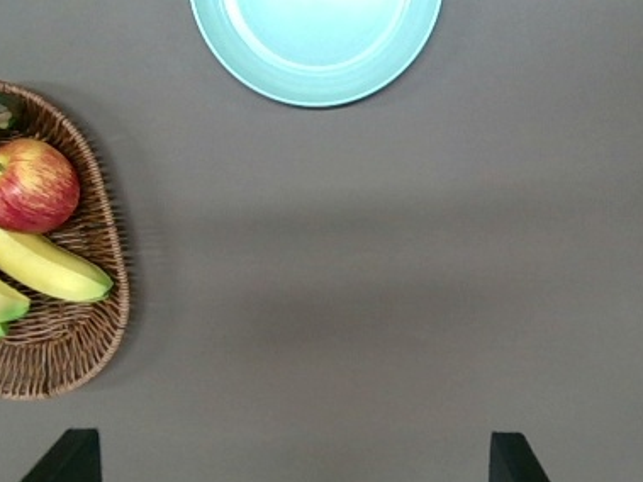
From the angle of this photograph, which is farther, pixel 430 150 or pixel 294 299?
pixel 294 299

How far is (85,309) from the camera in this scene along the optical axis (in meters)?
0.584

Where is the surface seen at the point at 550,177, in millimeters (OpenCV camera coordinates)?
(193, -54, 544)

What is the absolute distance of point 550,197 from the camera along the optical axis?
549 millimetres

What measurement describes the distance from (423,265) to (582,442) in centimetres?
22.4

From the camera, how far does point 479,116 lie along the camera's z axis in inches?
21.02

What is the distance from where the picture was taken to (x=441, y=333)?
1.917ft

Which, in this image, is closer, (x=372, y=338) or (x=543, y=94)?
(x=543, y=94)

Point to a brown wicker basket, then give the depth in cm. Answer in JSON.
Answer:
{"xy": [48, 348], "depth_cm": 59.3}

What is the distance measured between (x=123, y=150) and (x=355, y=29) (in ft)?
0.721

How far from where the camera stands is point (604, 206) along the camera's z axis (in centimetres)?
54.8

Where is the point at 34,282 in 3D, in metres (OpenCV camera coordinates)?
(-0.234, 0.033, 0.545)

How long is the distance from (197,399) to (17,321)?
17.3cm

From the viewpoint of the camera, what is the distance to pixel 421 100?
53.3 cm

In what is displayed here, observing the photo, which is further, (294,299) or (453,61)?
(294,299)

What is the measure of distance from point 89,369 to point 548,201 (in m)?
0.418

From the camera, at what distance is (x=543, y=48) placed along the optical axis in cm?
51.7

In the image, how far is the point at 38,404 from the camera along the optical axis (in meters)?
0.624
